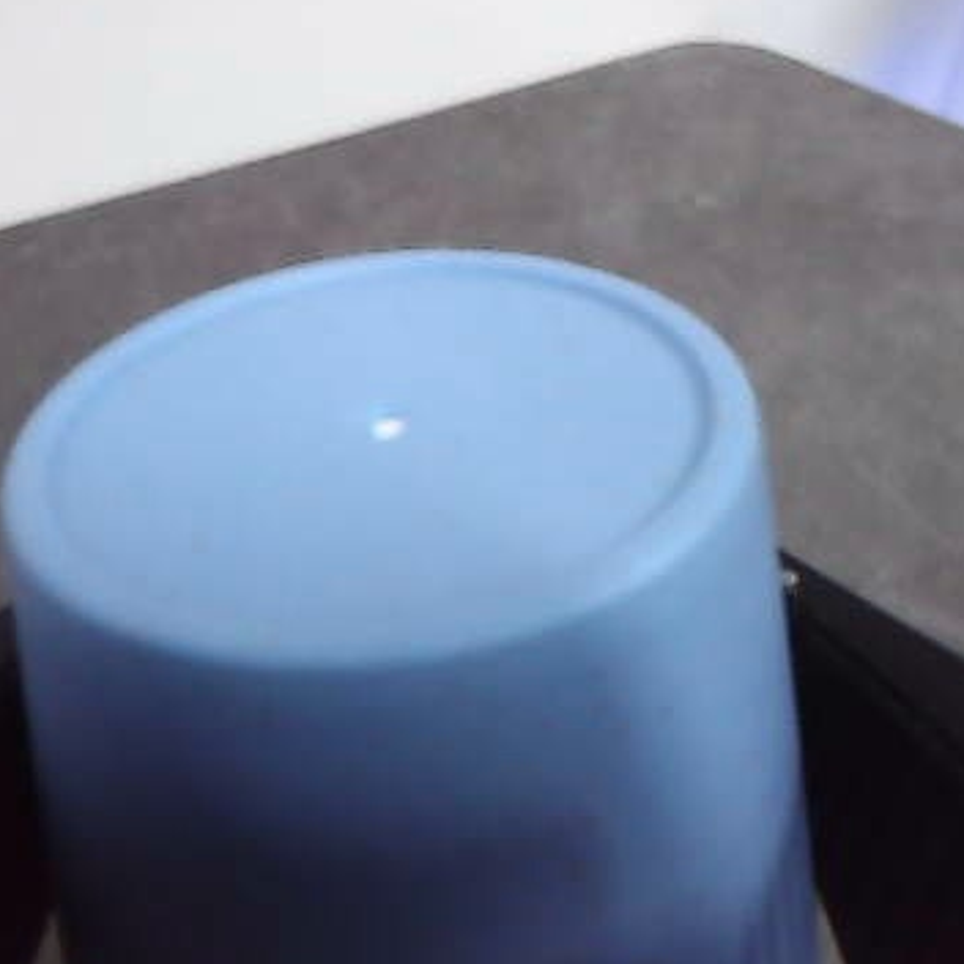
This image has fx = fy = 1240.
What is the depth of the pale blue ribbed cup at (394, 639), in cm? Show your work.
Real size ~ 5.5 cm
Opposite edges: (25, 676), (780, 602)
Size in the image = sqrt((780 - 25)**2 + (676 - 602)**2) = 759 px
Distance from the camera = focal length * real size / size in the image = 1240 * 5.5 / 759 = 9.0 cm
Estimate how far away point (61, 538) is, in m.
0.08
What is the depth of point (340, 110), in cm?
69.8
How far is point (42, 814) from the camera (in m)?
0.10
